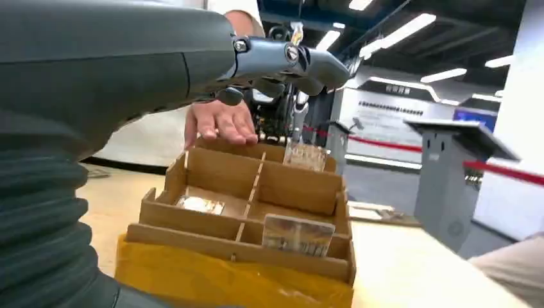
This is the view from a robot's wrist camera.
The range offset of the point at (482, 12) beyond the point at (276, 179) is 2997 millimeters.
From the cardboard box at (250, 225) to the point at (454, 165) it is 1326 millimeters.
The distance of the point at (434, 199) from the point at (234, 269) is about 1363 millimeters.
By my estimate, the point at (152, 242) is 230 millimeters from the camera.
The point at (454, 165) and the cardboard box at (250, 225) differ in depth, and the closer of them is the cardboard box at (250, 225).
As the crow flies, the point at (276, 179) to the point at (482, 12) is 4312 millimeters.
The point at (234, 269) appears at a camera distance of 224 millimeters.
